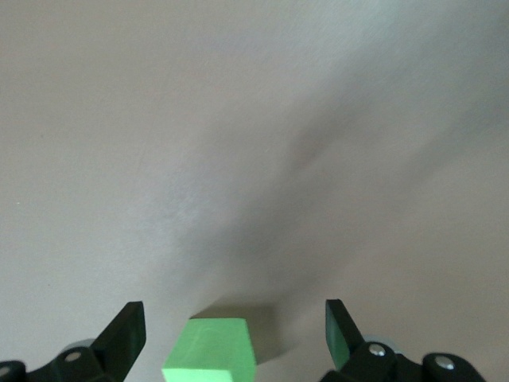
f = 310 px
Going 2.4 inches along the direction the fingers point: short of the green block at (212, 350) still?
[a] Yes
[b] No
[a] Yes
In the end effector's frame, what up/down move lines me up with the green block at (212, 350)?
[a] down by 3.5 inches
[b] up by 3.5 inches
[a] down by 3.5 inches
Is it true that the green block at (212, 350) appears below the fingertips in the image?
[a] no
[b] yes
[b] yes
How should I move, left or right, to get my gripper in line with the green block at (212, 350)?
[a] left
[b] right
[a] left
